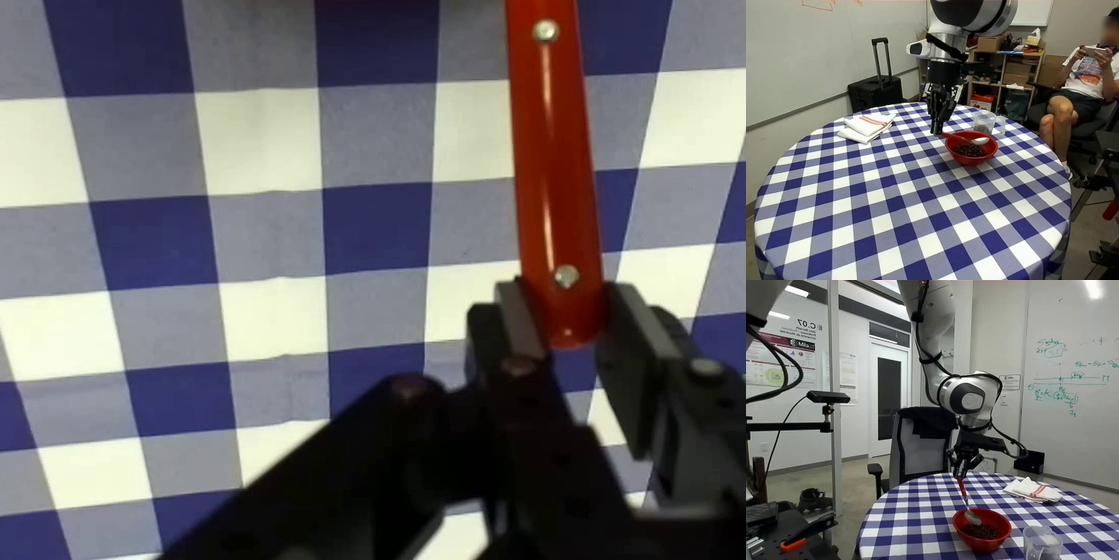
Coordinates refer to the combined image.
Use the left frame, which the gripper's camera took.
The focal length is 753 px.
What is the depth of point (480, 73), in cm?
27.7
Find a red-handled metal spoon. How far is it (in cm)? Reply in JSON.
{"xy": [550, 116], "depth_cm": 16.4}
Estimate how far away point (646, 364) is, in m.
0.134
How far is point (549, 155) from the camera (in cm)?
16.3
